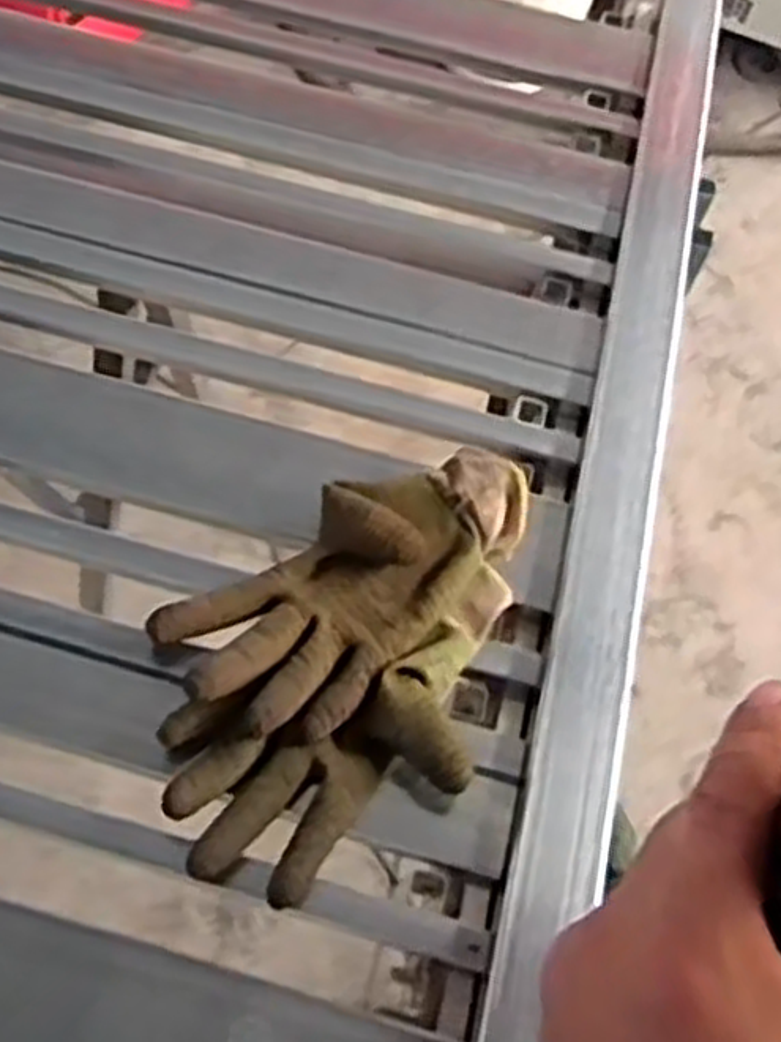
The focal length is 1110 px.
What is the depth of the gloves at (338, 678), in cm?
65.0
